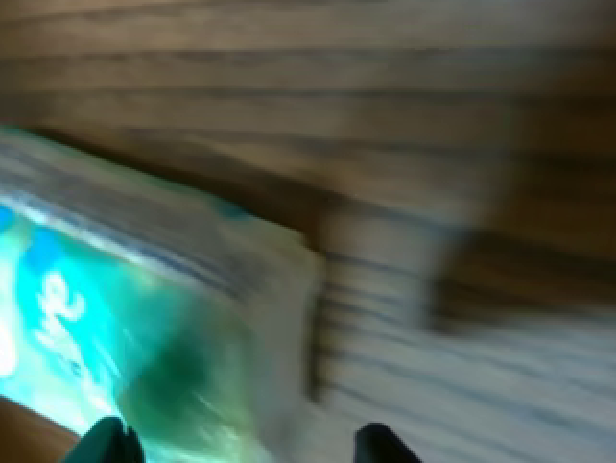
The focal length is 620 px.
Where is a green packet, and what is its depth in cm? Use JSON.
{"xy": [125, 289], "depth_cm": 9.2}
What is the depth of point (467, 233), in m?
0.094
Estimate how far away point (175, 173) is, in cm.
11.5
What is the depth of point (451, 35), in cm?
8.3
